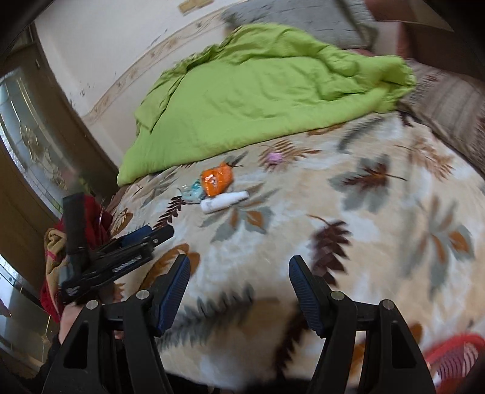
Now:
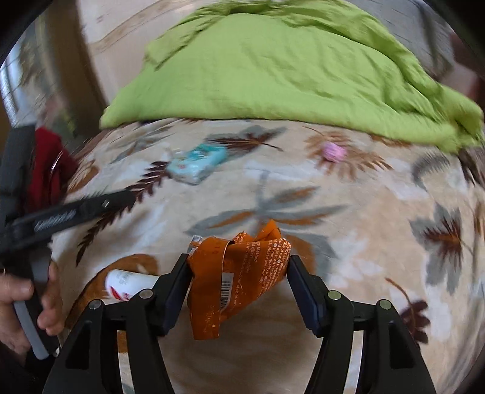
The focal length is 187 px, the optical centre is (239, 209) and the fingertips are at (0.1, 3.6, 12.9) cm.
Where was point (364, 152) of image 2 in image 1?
[297, 149]
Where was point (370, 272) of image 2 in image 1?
[295, 214]
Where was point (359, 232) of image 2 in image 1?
[286, 198]
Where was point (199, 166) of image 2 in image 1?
[200, 191]
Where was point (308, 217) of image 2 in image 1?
[258, 200]
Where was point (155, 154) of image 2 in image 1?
[172, 193]
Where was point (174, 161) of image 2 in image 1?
[184, 193]
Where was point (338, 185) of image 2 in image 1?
[276, 177]
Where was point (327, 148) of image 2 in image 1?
[270, 156]
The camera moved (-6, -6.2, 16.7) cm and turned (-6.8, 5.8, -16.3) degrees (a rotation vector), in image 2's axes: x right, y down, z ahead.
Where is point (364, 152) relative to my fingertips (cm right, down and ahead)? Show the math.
Match in image 1: (297, 149)
Lens distortion: too large to triangulate
Estimated depth ≈ 24.0 cm
Right of the camera ≈ 20.0 cm
Down from the camera ≈ -9.1 cm
Offset = (right, down, depth) - fingertips = (20.0, -9.1, 24.0) - (0.1, 3.6, 12.9) = (19.9, -12.7, 11.1) cm
Is that point where the fingertips would close? no
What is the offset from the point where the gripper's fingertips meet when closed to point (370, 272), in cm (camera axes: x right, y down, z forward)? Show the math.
Match in image 1: (295, 214)
Lens distortion: too large to triangulate
Estimated depth ≈ 13.0 cm
Right of the camera ≈ 11.8 cm
Down from the camera ≈ 5.7 cm
Offset = (right, down, depth) - fingertips = (11.8, 5.7, 13.0) - (0.1, 3.6, 12.9) = (11.7, 2.1, 0.1) cm
Is that point where the fingertips would close? no
